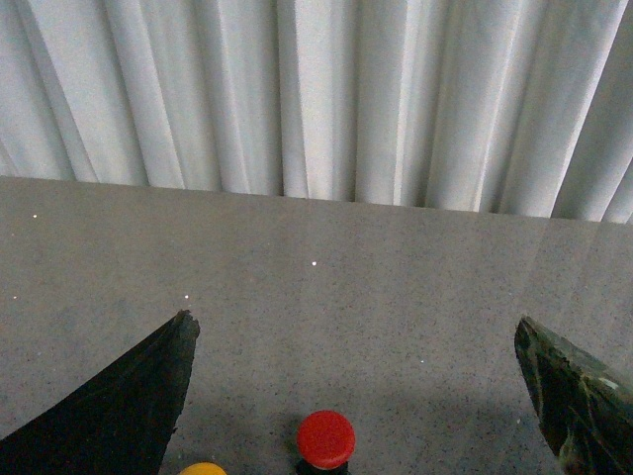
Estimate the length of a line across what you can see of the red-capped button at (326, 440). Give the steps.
True size: about 3.7 cm
Edge pixels: (298, 440), (354, 440)
Size in the image = 354 - 298 = 56 px
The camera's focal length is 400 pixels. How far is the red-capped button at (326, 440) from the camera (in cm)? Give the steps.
Depth = focal length * true size / size in the image = 400 * 3.7 / 56 = 26.4 cm
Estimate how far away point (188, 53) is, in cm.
60.9
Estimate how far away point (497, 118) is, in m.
0.611
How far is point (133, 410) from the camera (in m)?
0.073
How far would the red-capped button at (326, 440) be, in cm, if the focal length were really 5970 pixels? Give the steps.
Depth = focal length * true size / size in the image = 5970 * 3.7 / 56 = 394.4 cm
